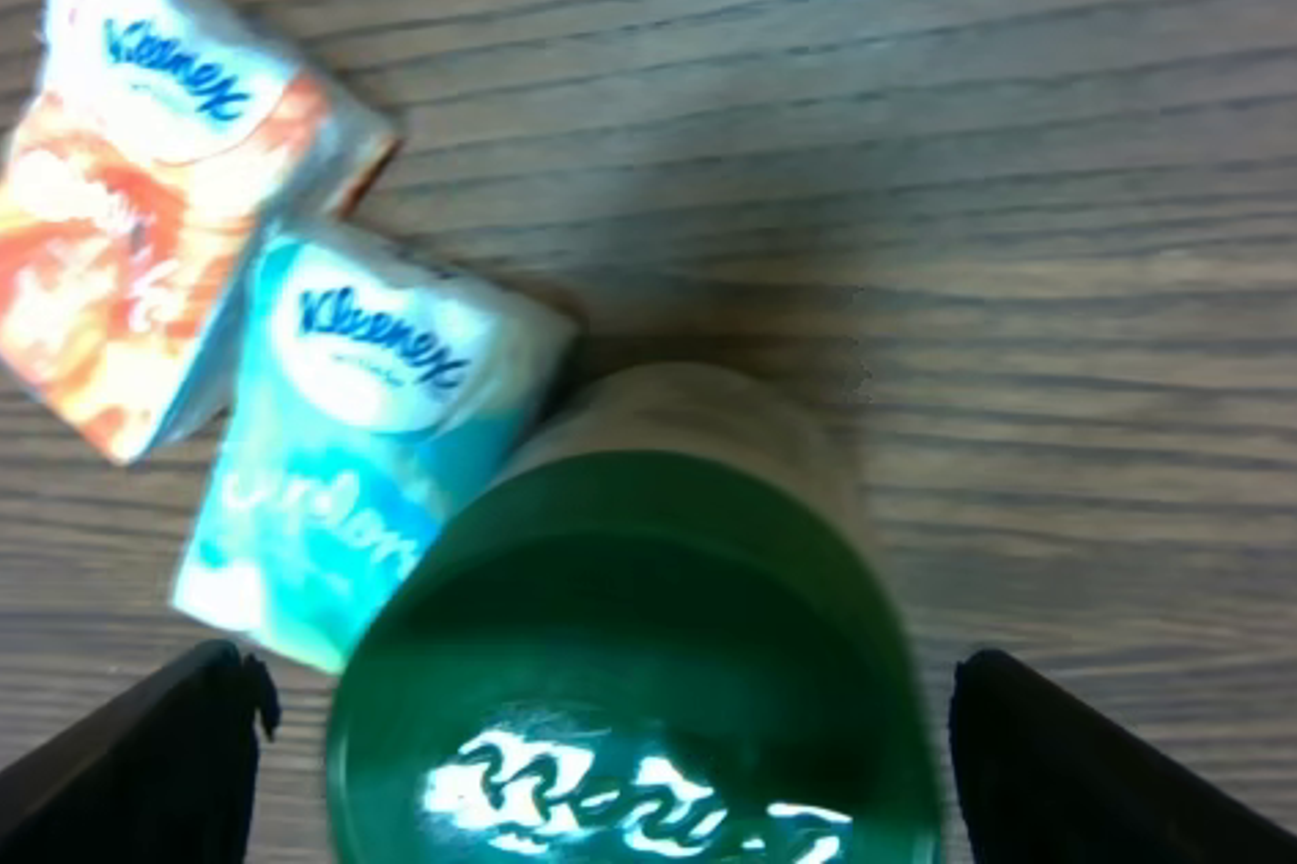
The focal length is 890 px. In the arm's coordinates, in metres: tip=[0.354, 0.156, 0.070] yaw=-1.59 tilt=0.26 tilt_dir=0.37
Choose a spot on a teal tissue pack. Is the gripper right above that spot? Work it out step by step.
Teal tissue pack: at (398, 366)
Spot straight below the gripper: (623, 692)
Error right in the image: about -0.041 m
Error up in the image: about 0.025 m
Image right, in the arm's axes = (cos(yaw), sin(yaw)) = (cos(-1.59), sin(-1.59)) = (-0.019, -1.000)
Image up, in the arm's axes = (-sin(yaw), cos(yaw)) = (1.000, -0.019)
Move = error right * image right + error up * image up = -0.041 * (-0.019, -1.000) + 0.025 * (1.000, -0.019) = (0.026, 0.041) m
Goal = tip + move = (0.354, 0.156) + (0.026, 0.041) = (0.380, 0.197) m
Length of the move = sqrt(0.026^2 + 0.041^2) = 0.049 m
Lined up (within 0.02 m)? 0.049 >= 0.02, so no
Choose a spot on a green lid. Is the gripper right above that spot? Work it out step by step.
Green lid: at (623, 698)
Spot straight below the gripper: (623, 692)
Error right in the image: about 0.001 m
Error up in the image: about 0.005 m
Image right, in the arm's axes = (cos(yaw), sin(yaw)) = (cos(-1.59), sin(-1.59)) = (-0.019, -1.000)
Image up, in the arm's axes = (-sin(yaw), cos(yaw)) = (1.000, -0.019)
Move = error right * image right + error up * image up = 0.001 * (-0.019, -1.000) + 0.005 * (1.000, -0.019) = (0.005, -0.001) m
Goal = tip + move = (0.354, 0.156) + (0.005, -0.001) = (0.359, 0.155) m
Length of the move = sqrt(0.005^2 + (-0.001)^2) = 0.005 m
Lined up (within 0.02 m)? 0.005 < 0.02, so yes
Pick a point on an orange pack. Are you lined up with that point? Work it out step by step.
Orange pack: at (190, 138)
Spot straight below the gripper: (623, 692)
Error right in the image: about -0.074 m
Error up in the image: about 0.061 m
Image right, in the arm's axes = (cos(yaw), sin(yaw)) = (cos(-1.59), sin(-1.59)) = (-0.019, -1.000)
Image up, in the arm's axes = (-sin(yaw), cos(yaw)) = (1.000, -0.019)
Move = error right * image right + error up * image up = -0.074 * (-0.019, -1.000) + 0.061 * (1.000, -0.019) = (0.062, 0.073) m
Goal = tip + move = (0.354, 0.156) + (0.062, 0.073) = (0.416, 0.229) m
Length of the move = sqrt(0.062^2 + 0.073^2) = 0.096 m
Lined up (within 0.02 m)? 0.096 >= 0.02, so no
